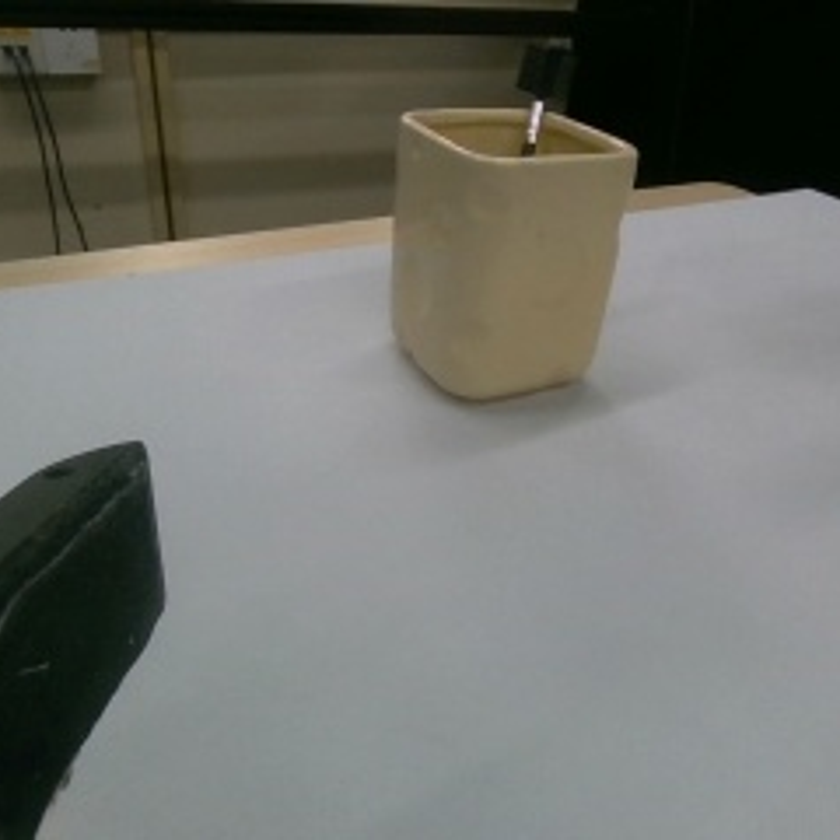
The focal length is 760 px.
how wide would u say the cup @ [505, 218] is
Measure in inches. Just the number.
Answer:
3.8
